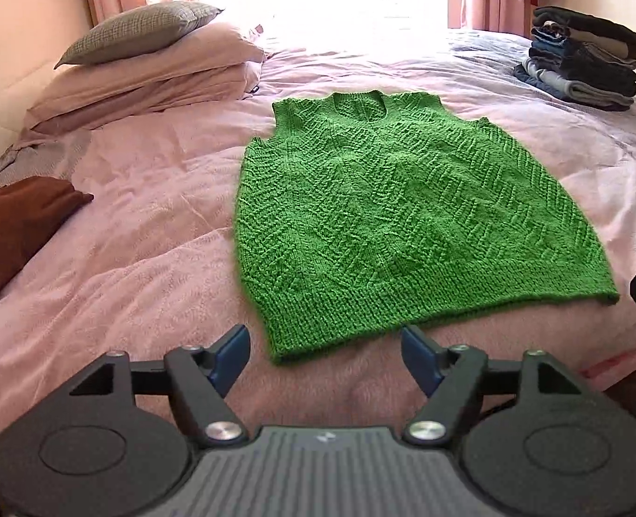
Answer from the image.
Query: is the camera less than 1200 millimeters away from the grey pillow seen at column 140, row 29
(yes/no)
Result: yes
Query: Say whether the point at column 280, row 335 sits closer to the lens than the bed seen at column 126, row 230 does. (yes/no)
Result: yes
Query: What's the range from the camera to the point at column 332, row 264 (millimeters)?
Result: 296 millimeters
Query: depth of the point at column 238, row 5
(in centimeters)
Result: 152.4 centimeters
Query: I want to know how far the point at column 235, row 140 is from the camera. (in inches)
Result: 22.5 inches
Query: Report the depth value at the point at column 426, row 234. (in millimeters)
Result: 306 millimeters
